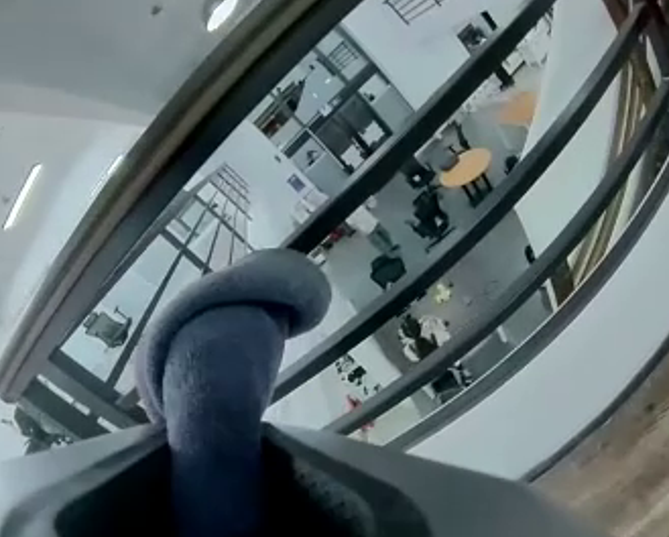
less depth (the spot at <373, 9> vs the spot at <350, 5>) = spot at <350, 5>
